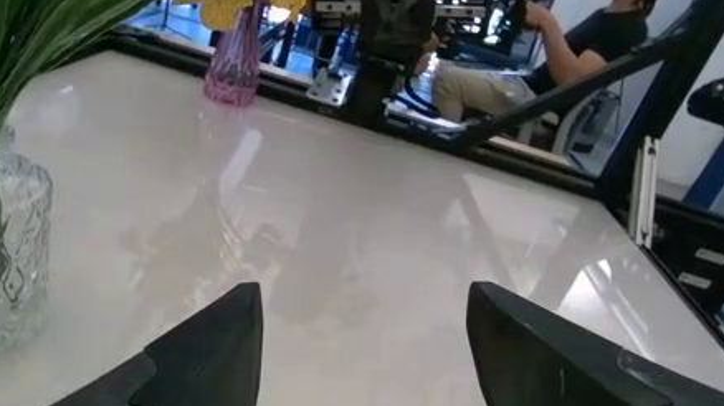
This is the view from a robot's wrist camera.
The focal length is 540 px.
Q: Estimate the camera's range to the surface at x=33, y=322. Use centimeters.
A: 26.4
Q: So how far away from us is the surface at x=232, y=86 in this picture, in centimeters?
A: 65.4
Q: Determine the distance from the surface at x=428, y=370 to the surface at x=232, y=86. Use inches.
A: 17.6
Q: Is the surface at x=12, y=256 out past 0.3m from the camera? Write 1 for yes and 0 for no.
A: 0
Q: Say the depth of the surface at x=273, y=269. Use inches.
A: 15.2
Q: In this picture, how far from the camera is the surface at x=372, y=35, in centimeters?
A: 54.1
